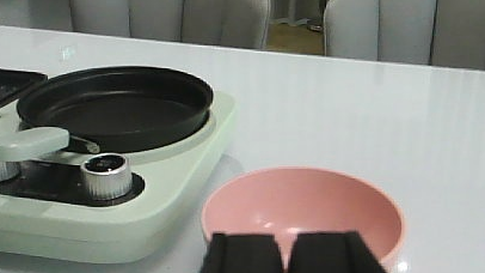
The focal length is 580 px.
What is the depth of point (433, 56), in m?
1.317
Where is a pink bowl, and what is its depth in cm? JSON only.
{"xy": [284, 202], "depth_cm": 43.7}
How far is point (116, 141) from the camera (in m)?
0.447
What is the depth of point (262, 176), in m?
0.434
